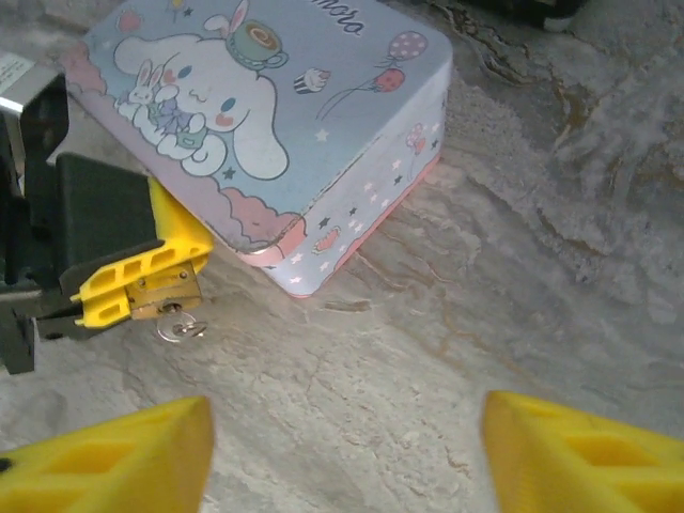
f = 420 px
direction to move the tiny silvery key located at x=180, y=325 to reach the pastel cartoon tin located at x=320, y=139, left or right: right
Which way the pastel cartoon tin located at x=320, y=139 moves to reach the brass padlock located at x=161, y=291, left or right in the image: left.
In image terms, the vertical direction the pastel cartoon tin located at x=320, y=139 must move to reach the brass padlock located at x=161, y=291 is down.
the on-screen vertical direction for getting the pastel cartoon tin located at x=320, y=139 to the tiny silvery key located at x=180, y=325 is down
